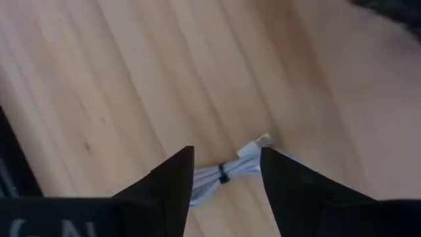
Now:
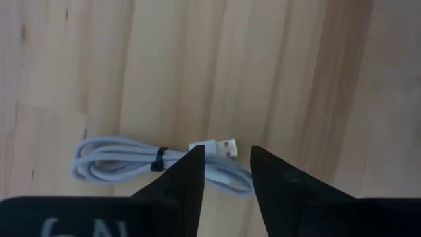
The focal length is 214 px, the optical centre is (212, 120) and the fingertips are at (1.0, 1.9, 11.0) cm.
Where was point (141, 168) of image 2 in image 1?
[213, 186]
